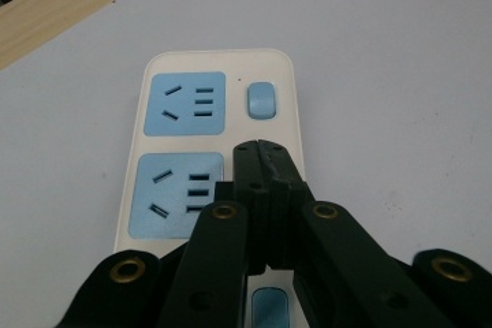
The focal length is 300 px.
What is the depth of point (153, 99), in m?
0.132
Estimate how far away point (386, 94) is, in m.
0.162
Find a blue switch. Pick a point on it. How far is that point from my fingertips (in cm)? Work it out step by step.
Where the fingertips would meet: pixel (263, 169), depth ≈ 11.2 cm
Blue switch: pixel (261, 100), depth ≈ 12.7 cm
Forward = object depth − fingertip depth = 12.7 − 11.2 = 1.5 cm
Right of the fingertips ≈ 0.1 cm
Down from the fingertips ≈ -2.9 cm
Straight-line distance = √(forward² + right² + down²) = √(1.5² + 0.1² + (-2.9)²) = 3.3 cm
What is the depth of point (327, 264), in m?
0.061
